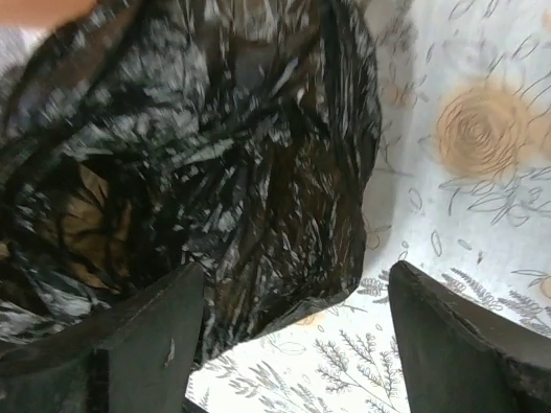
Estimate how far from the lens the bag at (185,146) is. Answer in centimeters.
20.7 centimeters.
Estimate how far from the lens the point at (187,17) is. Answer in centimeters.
18.5 centimeters.
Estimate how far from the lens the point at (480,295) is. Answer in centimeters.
21.3 centimeters.
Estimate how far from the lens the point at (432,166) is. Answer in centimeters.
21.9 centimeters.
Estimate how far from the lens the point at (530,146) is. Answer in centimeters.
19.3 centimeters.
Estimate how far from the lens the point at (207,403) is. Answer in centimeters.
33.3 centimeters.
